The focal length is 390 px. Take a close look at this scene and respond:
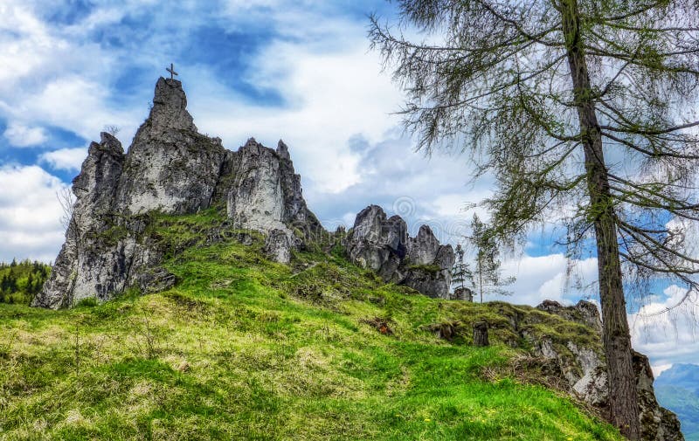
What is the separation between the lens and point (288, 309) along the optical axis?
1880 cm

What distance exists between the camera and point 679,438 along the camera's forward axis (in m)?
8.40

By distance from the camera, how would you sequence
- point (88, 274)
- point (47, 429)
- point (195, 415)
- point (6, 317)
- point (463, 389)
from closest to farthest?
point (47, 429), point (195, 415), point (463, 389), point (6, 317), point (88, 274)

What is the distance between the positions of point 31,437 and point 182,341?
5.52 m

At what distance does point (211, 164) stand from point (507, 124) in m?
51.3

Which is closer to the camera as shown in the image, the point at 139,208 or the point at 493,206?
the point at 493,206

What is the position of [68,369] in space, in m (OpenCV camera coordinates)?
(-4.98, 2.65, 6.95)

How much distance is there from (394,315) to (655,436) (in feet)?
57.4

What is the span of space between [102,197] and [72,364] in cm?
5395

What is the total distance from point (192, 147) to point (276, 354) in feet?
159

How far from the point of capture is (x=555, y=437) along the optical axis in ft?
18.3

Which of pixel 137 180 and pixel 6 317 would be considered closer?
pixel 6 317

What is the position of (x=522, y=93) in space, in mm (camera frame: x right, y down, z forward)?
(2534, -1861, 5758)

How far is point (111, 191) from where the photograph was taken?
2094 inches

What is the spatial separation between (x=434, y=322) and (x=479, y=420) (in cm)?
1861

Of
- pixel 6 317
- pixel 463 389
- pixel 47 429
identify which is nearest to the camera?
pixel 47 429

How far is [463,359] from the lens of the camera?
37.1 feet

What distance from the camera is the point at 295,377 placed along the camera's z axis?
28.9 feet

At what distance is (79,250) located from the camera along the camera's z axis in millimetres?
46375

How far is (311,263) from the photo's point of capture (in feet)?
118

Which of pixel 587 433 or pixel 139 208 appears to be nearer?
pixel 587 433

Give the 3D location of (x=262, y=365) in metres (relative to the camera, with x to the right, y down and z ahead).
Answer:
(-2.08, 3.47, 9.39)

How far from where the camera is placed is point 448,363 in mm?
10867
